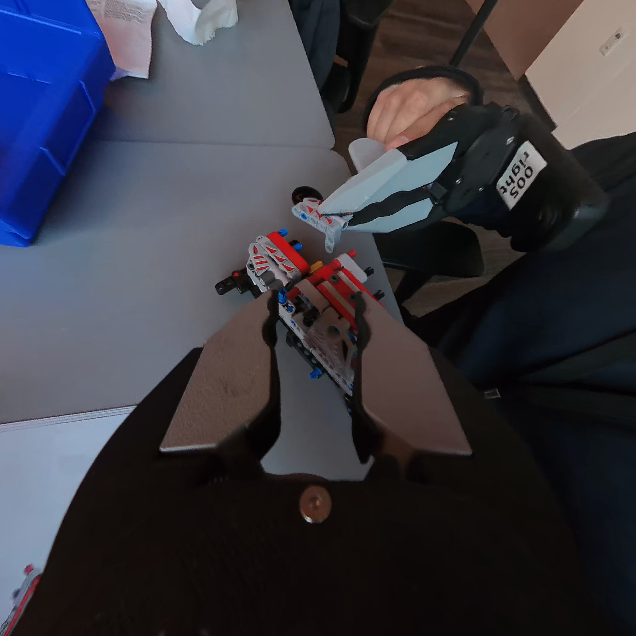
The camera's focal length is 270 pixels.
Prompt: Is the worktop seen at (144, 240) further back in the scene than the point at (192, 25)?
1. Yes
2. No
Response: 2

Prompt: How distant is the blue bin seen at (41, 113) from the beam seen at (318, 218)?
1. 43.6 centimetres
2. 178.9 centimetres
3. 21.5 centimetres
4. 88.3 centimetres
Response: 3

Prompt: Calculate the distance from the point at (192, 25) to the worktop seen at (144, 240).
1. 16.1 centimetres
2. 4.9 centimetres
3. 8.9 centimetres
4. 29.1 centimetres
Response: 4

Prompt: Give me the range from the camera to the beam seen at (318, 218).
1. 18.4 centimetres
2. 9.0 centimetres
3. 37.7 centimetres
Response: 1

Prompt: Tell me the distance between the point at (389, 294) and the point at (346, 149).
1. 87.7 centimetres
2. 150.1 centimetres
Response: 2

Prompt: Which one is closer to the lens, the blue bin seen at (41, 113) or the point at (346, 149), in this image?
1. the point at (346, 149)
2. the blue bin seen at (41, 113)
Response: 2

Prompt: Compute the norm of the vector from the point at (346, 75) to the point at (305, 44).
1. 62.8 centimetres
2. 91.0 centimetres
3. 43.3 centimetres
4. 29.8 centimetres
Response: 4

